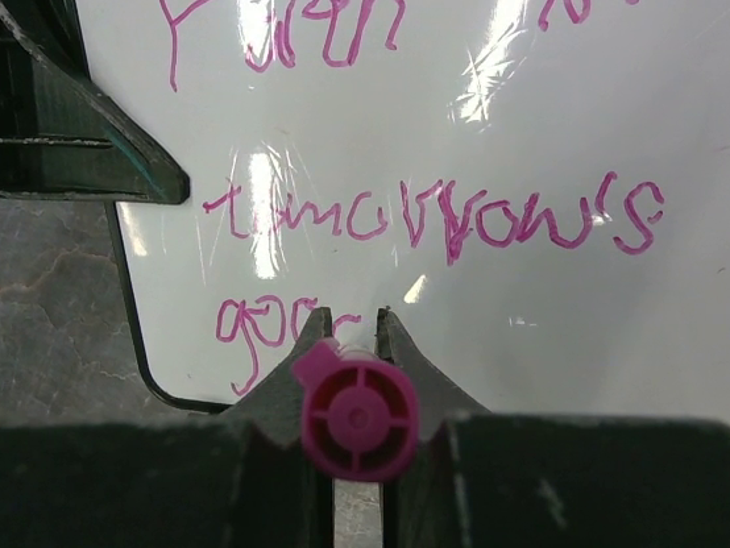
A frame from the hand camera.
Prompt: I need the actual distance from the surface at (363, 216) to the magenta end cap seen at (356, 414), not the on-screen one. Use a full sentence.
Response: The magenta end cap seen at (356, 414) lies at a distance from the surface at (363, 216) of about 0.142 metres.

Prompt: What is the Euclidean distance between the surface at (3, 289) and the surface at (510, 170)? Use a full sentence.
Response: A string stretched from the surface at (3, 289) to the surface at (510, 170) would measure 0.392 metres.

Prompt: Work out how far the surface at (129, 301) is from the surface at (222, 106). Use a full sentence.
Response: From the surface at (129, 301) to the surface at (222, 106) it is 0.106 metres.

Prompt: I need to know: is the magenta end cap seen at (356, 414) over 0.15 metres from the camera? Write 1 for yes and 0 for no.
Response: 0

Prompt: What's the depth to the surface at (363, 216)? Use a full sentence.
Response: In camera coordinates, the surface at (363, 216) has a depth of 0.199 metres.

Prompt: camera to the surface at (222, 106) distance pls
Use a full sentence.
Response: From the viewpoint of this photo, the surface at (222, 106) is 0.202 metres away.

